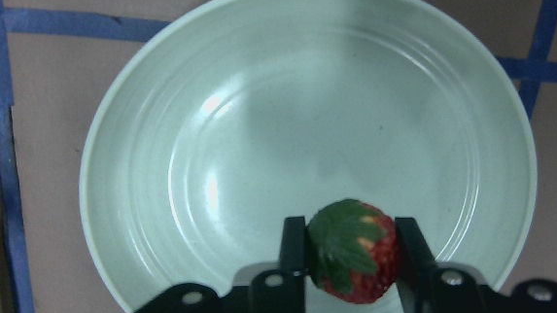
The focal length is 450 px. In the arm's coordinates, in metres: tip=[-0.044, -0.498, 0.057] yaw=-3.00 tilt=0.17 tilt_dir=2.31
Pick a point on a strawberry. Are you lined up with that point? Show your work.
Strawberry: pixel (353, 255)
Where the gripper would land: (351, 244)
Error right in the picture: about -0.003 m
Error up in the picture: about 0.013 m (measured in the arm's xy plane; from this camera angle, the point appears below the landing spot)
Picture right, in the arm's axes = (cos(yaw), sin(yaw)) = (cos(-3.00), sin(-3.00)) = (-0.990, -0.141)
Picture up, in the arm's axes = (-sin(yaw), cos(yaw)) = (0.141, -0.990)
Move = error right * picture right + error up * picture up = -0.003 * (-0.990, -0.141) + 0.013 * (0.141, -0.990) = (0.005, -0.012) m
New position = tip + move = (-0.044, -0.498) + (0.005, -0.012) = (-0.039, -0.510) m
Distance to move = sqrt(0.005^2 + (-0.012)^2) = 0.013 m
Lined up (within 0.02 m)? 0.013 < 0.02, so yes
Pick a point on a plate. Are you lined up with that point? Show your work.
Plate: pixel (295, 96)
Where the gripper would land: (351, 244)
Error right in the picture: about -0.017 m
Error up in the picture: about 0.040 m
Picture right, in the arm's axes = (cos(yaw), sin(yaw)) = (cos(-3.00), sin(-3.00)) = (-0.990, -0.141)
Picture up, in the arm's axes = (-sin(yaw), cos(yaw)) = (0.141, -0.990)
Move = error right * picture right + error up * picture up = -0.017 * (-0.990, -0.141) + 0.040 * (0.141, -0.990) = (0.022, -0.037) m
New position = tip + move = (-0.044, -0.498) + (0.022, -0.037) = (-0.022, -0.535) m
Distance to move = sqrt(0.022^2 + (-0.037)^2) = 0.043 m
Lined up (within 0.02 m)? 0.043 >= 0.02, so no
